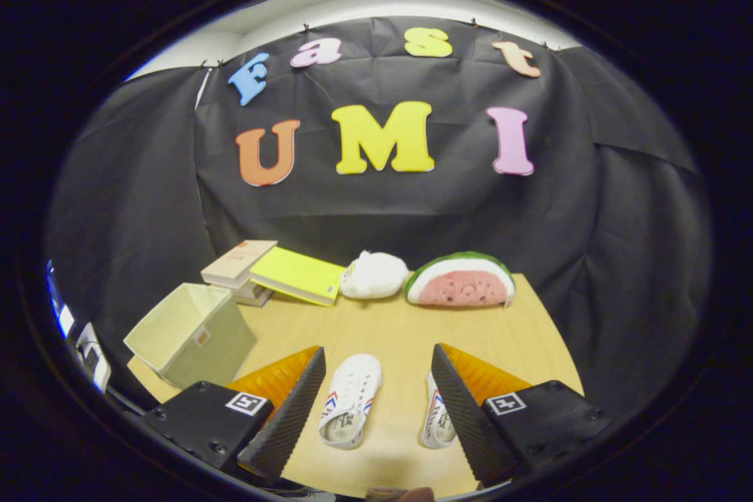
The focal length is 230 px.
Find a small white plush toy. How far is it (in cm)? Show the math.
Position in the image: (374, 276)
Edges: (343, 273), (405, 278)
Apparent span = sqrt((405 - 343)^2 + (278 - 273)^2) = 62 px
Real span: about 16.9 cm
Depth = focal length * real span / apparent span = 230 * 16.9 / 62 = 62.7 cm
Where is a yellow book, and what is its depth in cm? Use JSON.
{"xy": [290, 272], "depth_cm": 60.6}
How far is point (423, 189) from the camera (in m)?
0.736
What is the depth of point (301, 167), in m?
0.756
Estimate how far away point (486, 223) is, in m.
0.750
